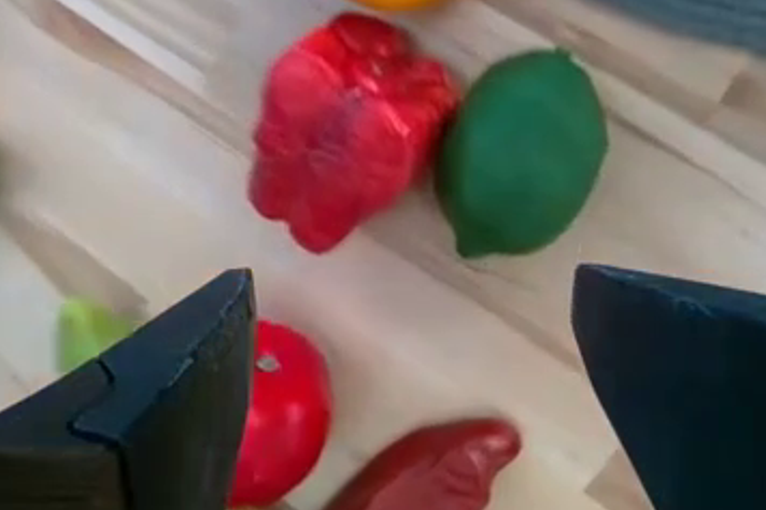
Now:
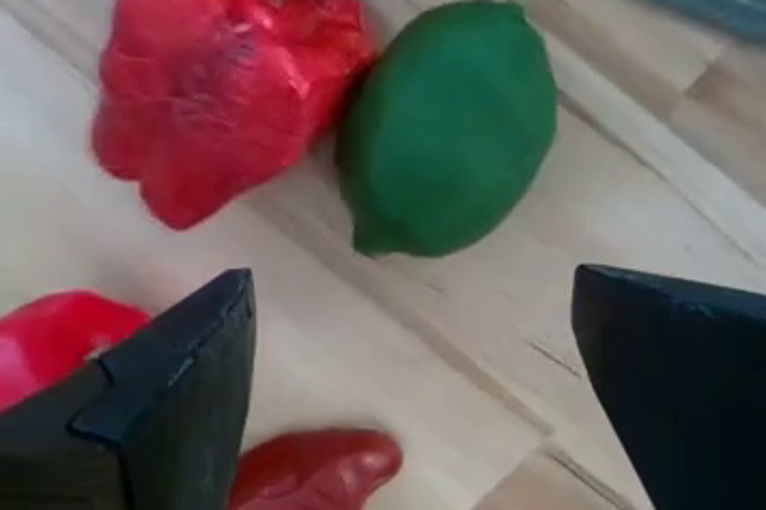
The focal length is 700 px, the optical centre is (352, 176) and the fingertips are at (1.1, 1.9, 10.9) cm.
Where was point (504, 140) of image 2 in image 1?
[565, 155]
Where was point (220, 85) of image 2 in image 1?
[343, 137]
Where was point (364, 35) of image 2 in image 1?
[448, 88]
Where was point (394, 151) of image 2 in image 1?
[479, 173]
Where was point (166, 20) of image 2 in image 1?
[301, 94]
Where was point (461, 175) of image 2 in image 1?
[535, 186]
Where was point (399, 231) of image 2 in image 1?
[490, 236]
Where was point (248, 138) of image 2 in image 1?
[366, 174]
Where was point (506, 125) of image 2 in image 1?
[565, 143]
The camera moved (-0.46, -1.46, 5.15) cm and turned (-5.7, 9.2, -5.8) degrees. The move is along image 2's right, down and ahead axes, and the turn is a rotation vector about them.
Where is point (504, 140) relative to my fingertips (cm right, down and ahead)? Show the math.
In image 1: (565, 155)
Lens distortion: small
Without the rotation = (565, 155) rotated by (5.7, -9.2, 5.8) degrees = (452, 102)
Parallax in x = 452 - 504 = -52 px
Pixels from centre = 452 - 352 = 100 px
Depth = (focal length * move right - pixels from centre * move ahead) / parallax = (700 * (-0.46) - 100 * 5.15) / (-52) = (-322 - 515) / (-52) = -837 / (-52) = 16.1 cm
Right of the camera = (x - centre x) * depth / focal length = (504 - 352) * 16.1 / 700 = 3.5 cm
Down from the camera = (y - centre y) * depth / focal length = (140 - 176) * 16.1 / 700 = -0.8 cm
Offset = (right, down, depth) - fingertips = (3.5, -0.8, 16.1) - (1.1, 1.9, 10.9) = (2.4, -2.7, 5.2) cm
Would closing now pinch that exact spot? no
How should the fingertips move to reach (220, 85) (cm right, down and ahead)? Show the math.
In image 1: (343, 137)
Lens distortion: small
Without the rotation = (343, 137) rotated by (5.7, -9.2, 5.8) degrees = (236, 59)
Parallax in y = 59 - 85 = -26 px
Pixels from centre = 59 - 176 = -117 px
Depth = (focal length * move down - pixels from centre * move ahead) / parallax = (700 * (-1.46) - (-117) * 5.15) / (-26) = (-1022 - (-602.55)) / (-26) = -419.45 / (-26) = 16.1 cm
Right of the camera = (x - centre x) * depth / focal length = (220 - 352) * 16.1 / 700 = -3.0 cm
Down from the camera = (y - centre y) * depth / focal length = (85 - 176) * 16.1 / 700 = -2.1 cm
Offset = (right, down, depth) - fingertips = (-3.0, -2.1, 16.1) - (1.1, 1.9, 10.9) = (-4.1, -4.0, 5.2) cm
Would closing now pinch that exact spot? no
